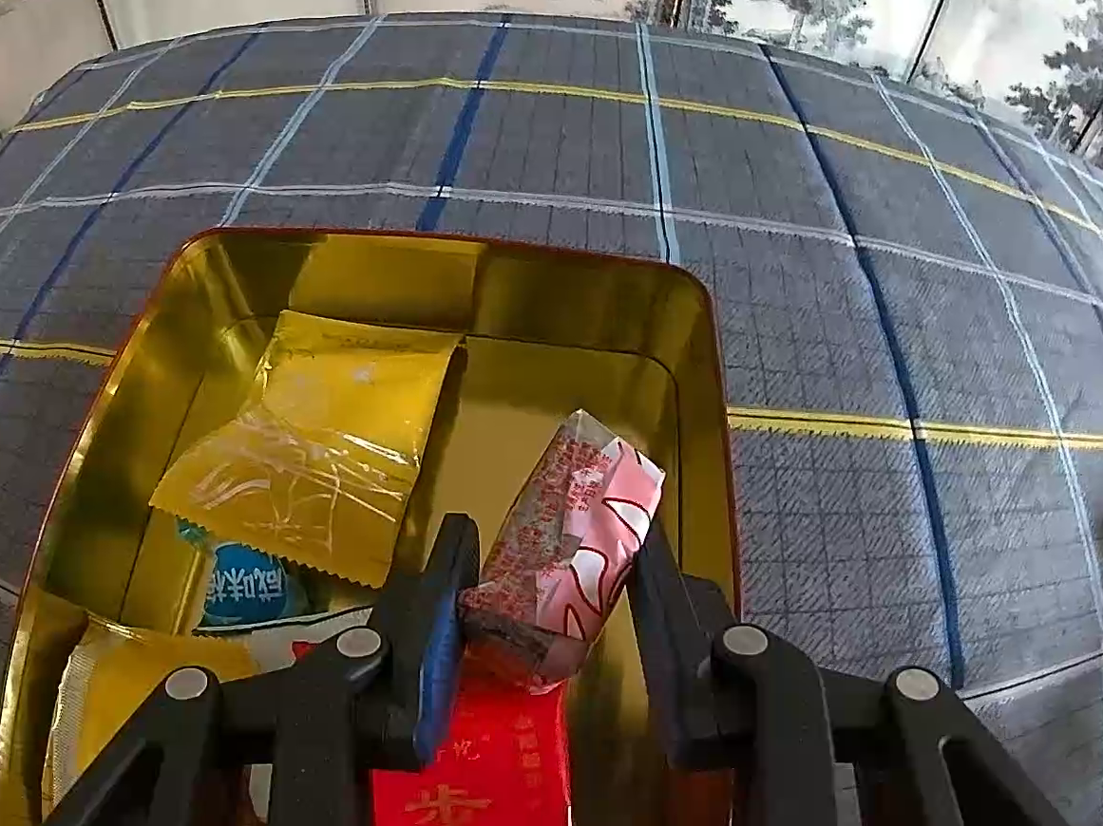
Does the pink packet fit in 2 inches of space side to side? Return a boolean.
True
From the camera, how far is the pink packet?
4 inches
